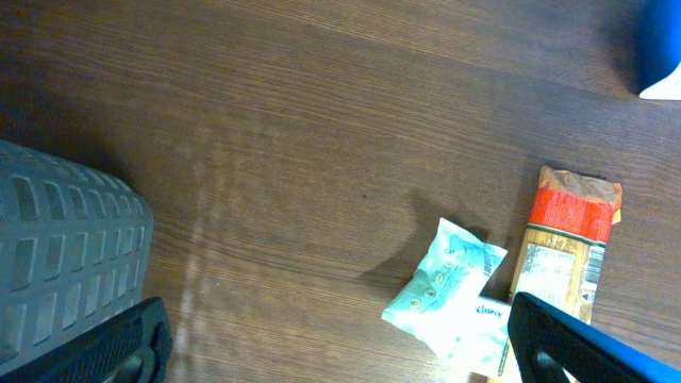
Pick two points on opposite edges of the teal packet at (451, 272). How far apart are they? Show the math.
Actual size ≈ 11.7 cm
Edge pixels: (418, 338), (471, 234)
Apparent size = √((471 - 418)² + (338 - 234)²) = 117 px
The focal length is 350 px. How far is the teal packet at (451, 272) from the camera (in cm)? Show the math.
Distance from the camera = focal length · actual size / apparent size = 350 · 11.7 / 117 = 35.0 cm
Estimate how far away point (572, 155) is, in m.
0.396
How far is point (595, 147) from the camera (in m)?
0.398
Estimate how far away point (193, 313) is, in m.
0.362
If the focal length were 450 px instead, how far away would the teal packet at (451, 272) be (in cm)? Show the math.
Distance from the camera = focal length · actual size / apparent size = 450 · 11.7 / 117 = 45.0 cm
